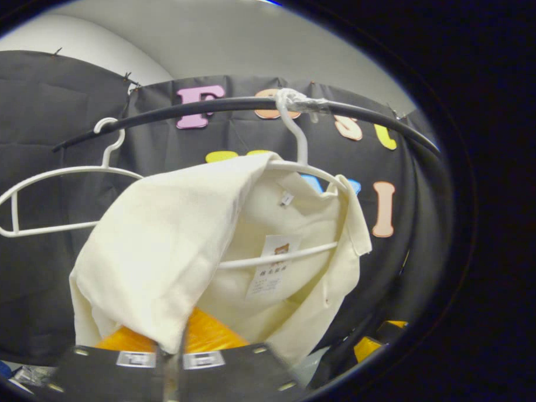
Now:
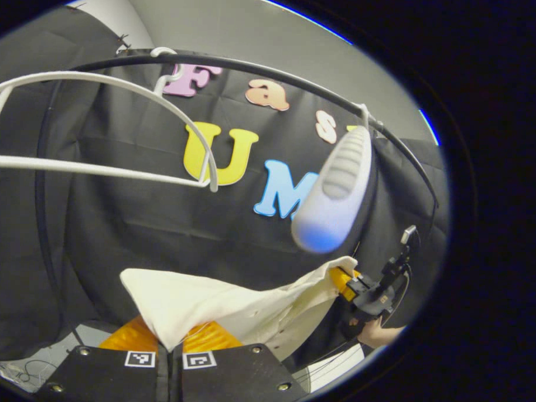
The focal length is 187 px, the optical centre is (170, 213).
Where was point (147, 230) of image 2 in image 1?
hidden
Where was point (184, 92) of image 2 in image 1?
[197, 124]
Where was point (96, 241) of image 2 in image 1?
hidden
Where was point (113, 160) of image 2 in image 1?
hidden
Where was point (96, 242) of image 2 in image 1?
hidden
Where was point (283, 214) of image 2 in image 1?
hidden
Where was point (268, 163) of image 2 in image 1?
hidden
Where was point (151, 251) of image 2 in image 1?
hidden
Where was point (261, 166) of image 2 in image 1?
hidden
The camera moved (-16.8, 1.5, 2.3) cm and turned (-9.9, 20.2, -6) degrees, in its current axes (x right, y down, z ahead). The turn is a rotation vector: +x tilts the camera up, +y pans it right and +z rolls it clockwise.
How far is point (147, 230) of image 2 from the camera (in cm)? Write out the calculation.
In image 1: hidden, so can't triangulate
Depth by eye ≈ 85.7 cm
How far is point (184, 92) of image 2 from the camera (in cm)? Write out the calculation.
In image 1: (197, 124)
Lens distortion: too large to triangulate
Depth by eye ≈ 80.1 cm
